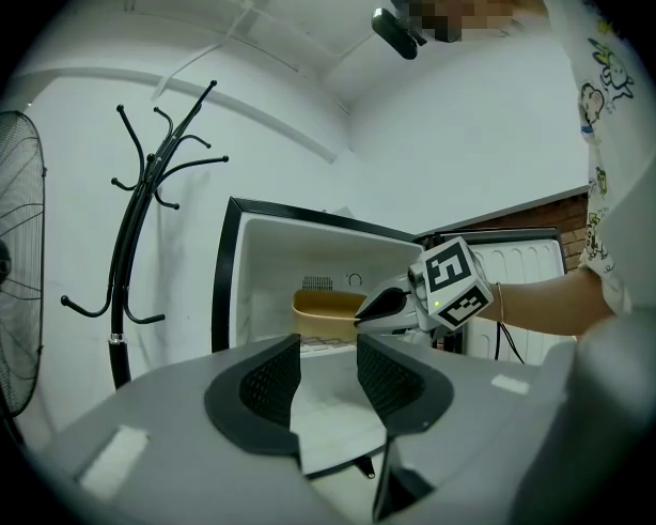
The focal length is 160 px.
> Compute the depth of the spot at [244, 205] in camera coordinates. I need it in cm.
20
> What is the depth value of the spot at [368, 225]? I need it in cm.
29
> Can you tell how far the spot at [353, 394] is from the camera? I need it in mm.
385
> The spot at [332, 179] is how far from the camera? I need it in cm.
96
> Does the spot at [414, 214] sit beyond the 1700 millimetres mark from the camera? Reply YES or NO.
NO
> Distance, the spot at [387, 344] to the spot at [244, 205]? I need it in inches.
9
